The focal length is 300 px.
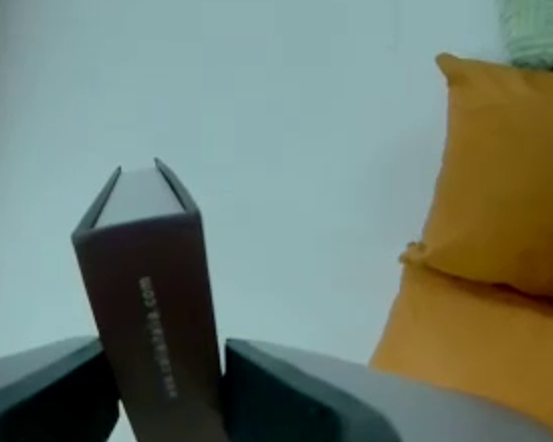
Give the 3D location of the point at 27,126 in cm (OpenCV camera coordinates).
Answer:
(-84.5, -32.4, 78.8)

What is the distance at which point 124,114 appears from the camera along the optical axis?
2.295 ft

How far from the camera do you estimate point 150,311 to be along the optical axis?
7.5cm

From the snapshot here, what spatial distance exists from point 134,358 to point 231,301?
2.038ft

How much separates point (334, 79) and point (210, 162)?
0.309 metres

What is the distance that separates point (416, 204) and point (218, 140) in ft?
1.358

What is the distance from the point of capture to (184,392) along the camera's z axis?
88mm

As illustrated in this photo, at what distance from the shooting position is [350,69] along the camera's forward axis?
0.574 metres

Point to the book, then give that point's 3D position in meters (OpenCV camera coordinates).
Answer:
(154,307), at (-0.031, 0.023, 0.075)

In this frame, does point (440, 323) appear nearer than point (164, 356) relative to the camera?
No

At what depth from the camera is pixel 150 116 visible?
0.682m

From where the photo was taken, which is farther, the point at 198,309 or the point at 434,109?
the point at 434,109

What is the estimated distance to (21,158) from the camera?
2.657ft

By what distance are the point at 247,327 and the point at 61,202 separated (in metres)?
0.666

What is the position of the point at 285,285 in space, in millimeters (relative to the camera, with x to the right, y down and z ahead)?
(21, 132, 647)

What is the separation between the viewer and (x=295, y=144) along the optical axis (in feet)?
2.016

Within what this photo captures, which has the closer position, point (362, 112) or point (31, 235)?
point (362, 112)

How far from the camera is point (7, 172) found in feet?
2.737
